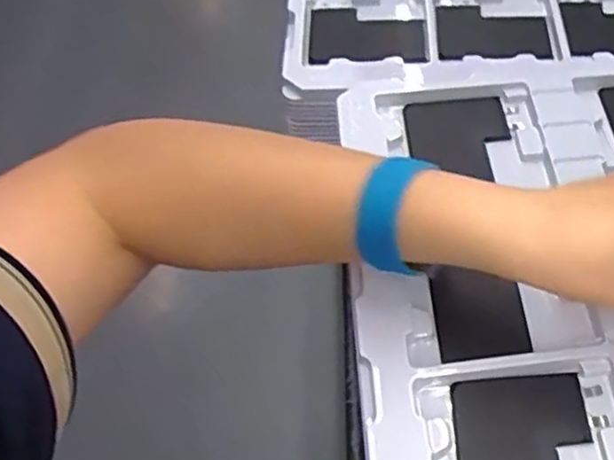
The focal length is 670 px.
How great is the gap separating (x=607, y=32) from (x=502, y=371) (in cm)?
34.1

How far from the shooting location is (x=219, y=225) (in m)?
0.327

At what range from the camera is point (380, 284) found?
1.167 ft

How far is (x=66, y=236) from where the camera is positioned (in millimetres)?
338

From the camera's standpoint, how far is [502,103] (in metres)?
0.431

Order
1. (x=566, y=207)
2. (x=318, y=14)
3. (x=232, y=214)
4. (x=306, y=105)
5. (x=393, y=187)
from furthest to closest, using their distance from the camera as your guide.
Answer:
(x=318, y=14) > (x=306, y=105) > (x=232, y=214) > (x=393, y=187) > (x=566, y=207)

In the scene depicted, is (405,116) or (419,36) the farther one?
(419,36)

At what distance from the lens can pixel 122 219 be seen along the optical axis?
330 millimetres

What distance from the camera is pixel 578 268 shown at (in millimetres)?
259

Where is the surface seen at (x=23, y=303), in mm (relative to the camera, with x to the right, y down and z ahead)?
(-104, 29, 282)

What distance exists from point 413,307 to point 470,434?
73mm

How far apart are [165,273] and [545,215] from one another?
1.552 ft

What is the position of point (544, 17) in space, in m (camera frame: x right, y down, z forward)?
(0.188, -0.170, 0.528)

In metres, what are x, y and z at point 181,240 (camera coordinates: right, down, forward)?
(-0.056, 0.006, 0.335)

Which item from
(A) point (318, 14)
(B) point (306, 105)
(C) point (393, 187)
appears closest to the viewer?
(C) point (393, 187)

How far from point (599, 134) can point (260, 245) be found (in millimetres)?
228

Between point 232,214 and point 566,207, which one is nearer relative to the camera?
point 566,207

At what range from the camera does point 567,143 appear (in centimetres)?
39.6

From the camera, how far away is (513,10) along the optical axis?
1.788ft

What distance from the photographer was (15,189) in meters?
0.338

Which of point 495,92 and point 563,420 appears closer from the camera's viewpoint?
point 563,420

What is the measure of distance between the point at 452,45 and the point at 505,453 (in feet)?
1.093

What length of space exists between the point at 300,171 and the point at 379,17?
0.290 m
